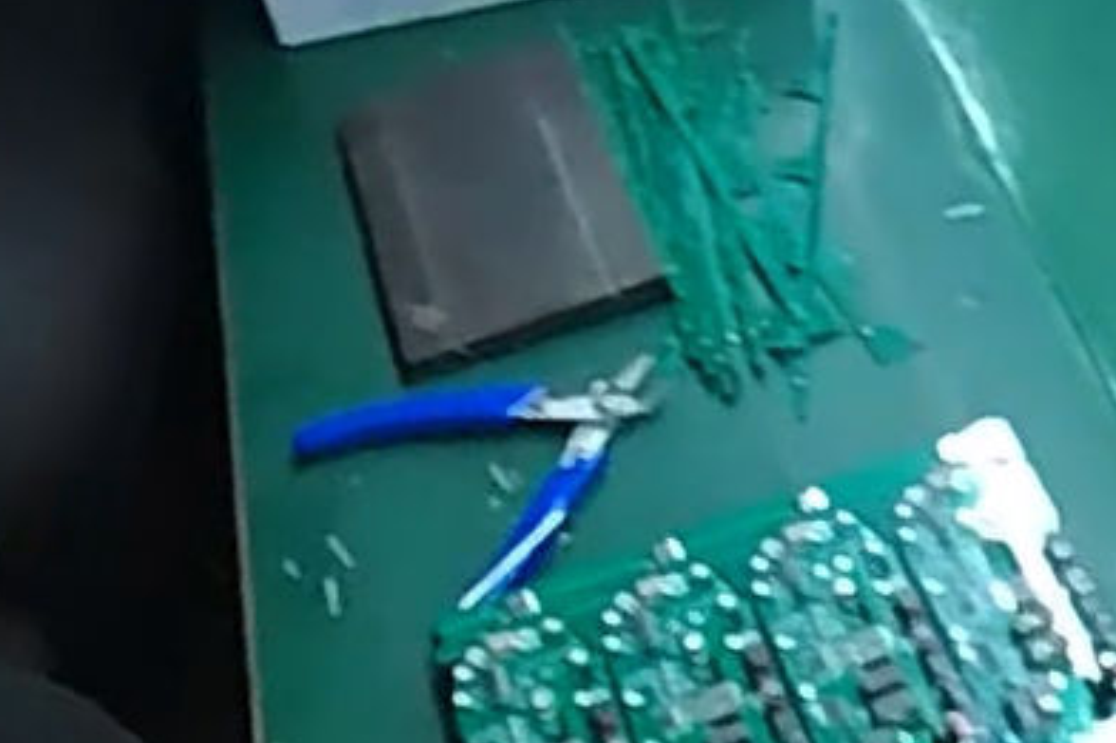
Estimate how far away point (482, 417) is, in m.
0.61
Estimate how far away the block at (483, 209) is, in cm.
69.0
